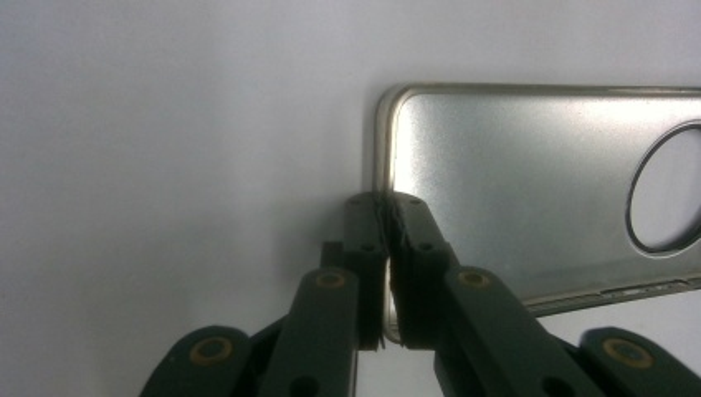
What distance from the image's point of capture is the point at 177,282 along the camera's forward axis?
0.10m

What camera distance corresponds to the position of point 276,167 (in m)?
0.10

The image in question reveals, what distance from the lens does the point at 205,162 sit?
91 mm

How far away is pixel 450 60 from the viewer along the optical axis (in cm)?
9.5

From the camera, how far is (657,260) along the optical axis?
0.451 ft

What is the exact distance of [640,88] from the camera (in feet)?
0.36

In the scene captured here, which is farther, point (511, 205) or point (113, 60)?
point (511, 205)

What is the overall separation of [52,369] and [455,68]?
132 millimetres

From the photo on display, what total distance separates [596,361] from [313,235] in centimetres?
7.1

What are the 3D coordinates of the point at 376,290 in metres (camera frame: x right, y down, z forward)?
(0.006, 0.019, 0.074)

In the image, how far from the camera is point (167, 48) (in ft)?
0.27

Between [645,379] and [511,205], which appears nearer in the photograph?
[645,379]

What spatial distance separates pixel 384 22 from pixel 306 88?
0.088ft

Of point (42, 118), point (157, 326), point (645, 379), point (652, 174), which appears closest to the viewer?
point (645, 379)

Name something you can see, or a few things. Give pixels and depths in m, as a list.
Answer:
- grey case [529,191]: 0.101 m

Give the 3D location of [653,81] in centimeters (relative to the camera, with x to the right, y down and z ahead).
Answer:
(9.5, -3.7, 11.1)

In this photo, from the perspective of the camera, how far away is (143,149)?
0.280 feet
